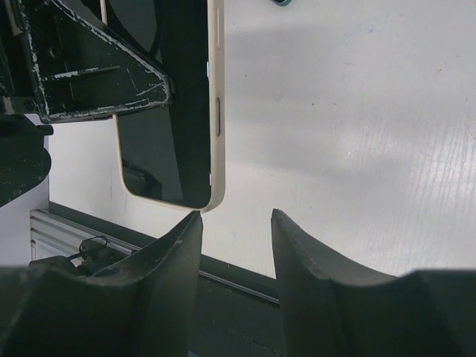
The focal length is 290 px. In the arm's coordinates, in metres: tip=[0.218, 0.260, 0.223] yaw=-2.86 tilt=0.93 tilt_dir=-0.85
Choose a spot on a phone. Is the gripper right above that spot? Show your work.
Phone: pixel (171, 146)
Spot straight below the gripper: (329, 185)
Gap right in the picture ≈ -0.038 m
Gap up in the picture ≈ 0.037 m
Picture right, in the arm's axes = (cos(yaw), sin(yaw)) = (cos(-2.86), sin(-2.86)) = (-0.961, -0.278)
Picture up, in the arm's axes = (-sin(yaw), cos(yaw)) = (0.278, -0.961)
Move = gap right × picture right + gap up × picture up = -0.038 × (-0.961, -0.278) + 0.037 × (0.278, -0.961) = (0.047, -0.025) m
New position = tip + move = (0.218, 0.260) + (0.047, -0.025) = (0.265, 0.235) m
Length of the move = √(0.047² + (-0.025)²) = 0.053 m
Lined up (within 0.02 m)? 0.053 ≥ 0.02, so no
